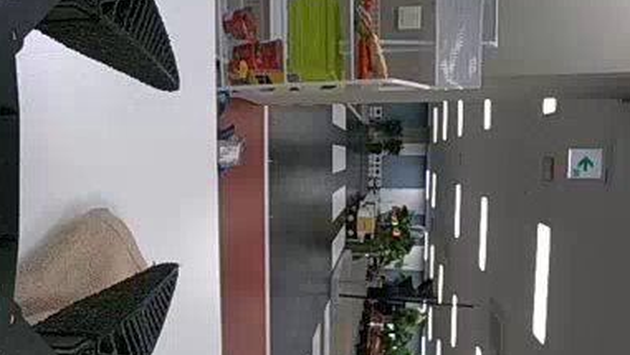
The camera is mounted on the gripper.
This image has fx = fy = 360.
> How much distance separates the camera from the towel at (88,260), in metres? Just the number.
0.300
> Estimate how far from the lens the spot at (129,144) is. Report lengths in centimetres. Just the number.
37.0
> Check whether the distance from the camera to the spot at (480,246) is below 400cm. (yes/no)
No
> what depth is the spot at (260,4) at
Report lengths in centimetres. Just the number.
180.4
